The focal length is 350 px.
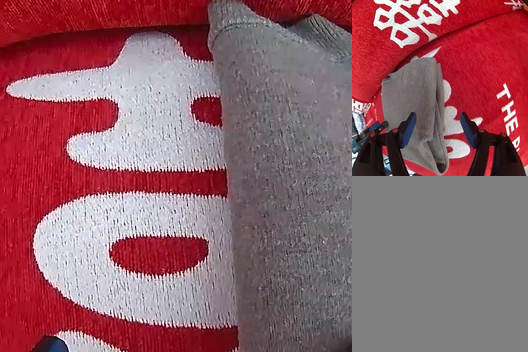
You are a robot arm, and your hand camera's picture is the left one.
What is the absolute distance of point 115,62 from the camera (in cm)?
21.3

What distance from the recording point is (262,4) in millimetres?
172

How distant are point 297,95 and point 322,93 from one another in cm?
1.5

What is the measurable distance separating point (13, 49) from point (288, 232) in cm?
21.9

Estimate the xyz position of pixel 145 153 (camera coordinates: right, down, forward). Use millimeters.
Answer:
(-16, -12, 185)

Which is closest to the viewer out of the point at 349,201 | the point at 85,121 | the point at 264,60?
the point at 349,201

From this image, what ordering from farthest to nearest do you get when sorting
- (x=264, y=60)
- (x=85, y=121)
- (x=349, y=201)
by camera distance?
(x=85, y=121) > (x=264, y=60) > (x=349, y=201)

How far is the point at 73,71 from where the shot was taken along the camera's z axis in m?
0.214

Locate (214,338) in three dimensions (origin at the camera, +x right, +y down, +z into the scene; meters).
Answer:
(0.017, 0.072, 0.146)

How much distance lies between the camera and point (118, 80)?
207 millimetres

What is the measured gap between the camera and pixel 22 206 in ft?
0.589

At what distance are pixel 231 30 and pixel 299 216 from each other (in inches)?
3.92

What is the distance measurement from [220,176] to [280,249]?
0.186 ft

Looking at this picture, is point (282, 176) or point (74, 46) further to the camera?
point (74, 46)

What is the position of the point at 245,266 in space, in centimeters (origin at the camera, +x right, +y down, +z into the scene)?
(2.7, 3.5, 13.4)

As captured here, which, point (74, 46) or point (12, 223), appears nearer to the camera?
point (12, 223)

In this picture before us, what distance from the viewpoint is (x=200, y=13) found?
0.188 metres

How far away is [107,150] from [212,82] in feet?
0.233

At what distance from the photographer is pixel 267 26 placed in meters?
0.169

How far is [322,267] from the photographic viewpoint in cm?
12.2

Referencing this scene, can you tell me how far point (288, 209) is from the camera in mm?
133
